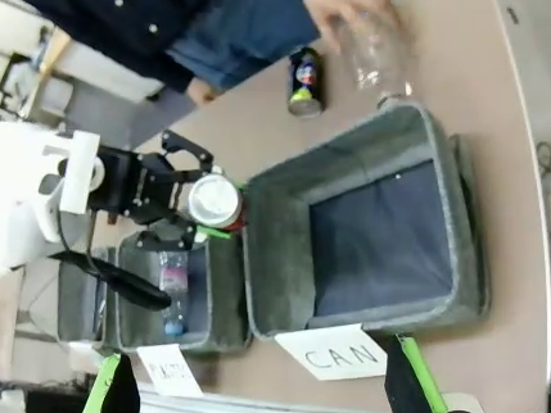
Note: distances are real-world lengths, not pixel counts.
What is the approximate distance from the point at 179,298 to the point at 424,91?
558 mm

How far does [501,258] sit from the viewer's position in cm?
46.3

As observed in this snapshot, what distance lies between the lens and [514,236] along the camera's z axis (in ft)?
1.507

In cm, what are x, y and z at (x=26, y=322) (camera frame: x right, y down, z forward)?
(-108.7, 49.3, 179.6)

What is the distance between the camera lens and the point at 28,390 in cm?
176.7

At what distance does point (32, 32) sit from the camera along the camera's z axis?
15.027 feet

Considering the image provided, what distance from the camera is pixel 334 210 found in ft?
2.106

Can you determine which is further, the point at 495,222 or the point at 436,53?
the point at 436,53

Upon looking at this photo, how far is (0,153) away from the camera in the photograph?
0.486 m

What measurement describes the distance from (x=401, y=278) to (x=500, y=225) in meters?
0.135

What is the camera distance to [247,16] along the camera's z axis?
0.939 m

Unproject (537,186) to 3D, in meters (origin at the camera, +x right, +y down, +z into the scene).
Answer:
(0.285, -0.027, 0.455)

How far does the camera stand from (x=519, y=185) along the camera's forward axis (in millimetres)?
471

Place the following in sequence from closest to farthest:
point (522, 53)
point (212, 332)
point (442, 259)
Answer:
1. point (442, 259)
2. point (212, 332)
3. point (522, 53)

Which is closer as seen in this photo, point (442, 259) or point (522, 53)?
point (442, 259)

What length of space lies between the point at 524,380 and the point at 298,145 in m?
0.489

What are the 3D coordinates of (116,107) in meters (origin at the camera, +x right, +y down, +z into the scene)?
(-1.398, -0.905, 3.937)

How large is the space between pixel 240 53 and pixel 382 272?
2.151ft

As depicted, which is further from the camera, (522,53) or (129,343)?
(522,53)

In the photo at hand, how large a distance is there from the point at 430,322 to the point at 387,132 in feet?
0.716

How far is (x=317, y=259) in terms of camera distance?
25.11 inches

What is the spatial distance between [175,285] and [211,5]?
0.573 metres

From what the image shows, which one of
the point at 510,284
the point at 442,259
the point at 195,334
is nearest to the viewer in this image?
the point at 510,284
